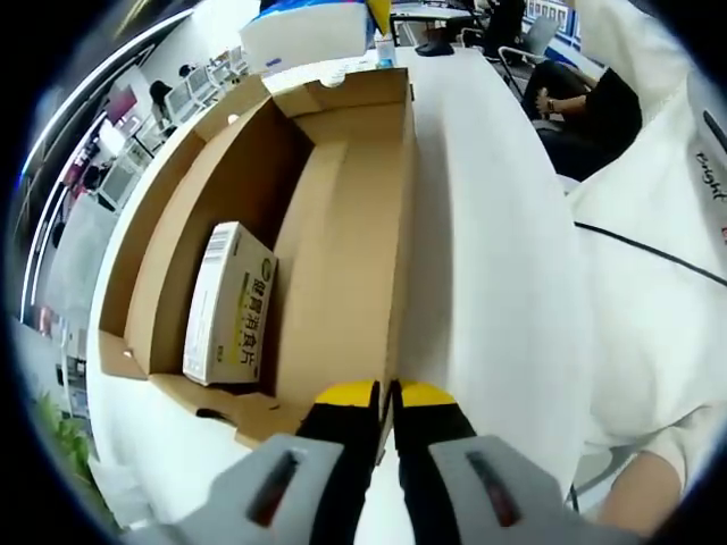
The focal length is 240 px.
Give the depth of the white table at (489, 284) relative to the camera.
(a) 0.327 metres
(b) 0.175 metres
b
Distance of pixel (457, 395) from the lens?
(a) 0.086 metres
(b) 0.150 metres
b
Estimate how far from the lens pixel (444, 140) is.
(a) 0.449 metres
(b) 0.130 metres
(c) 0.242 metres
c
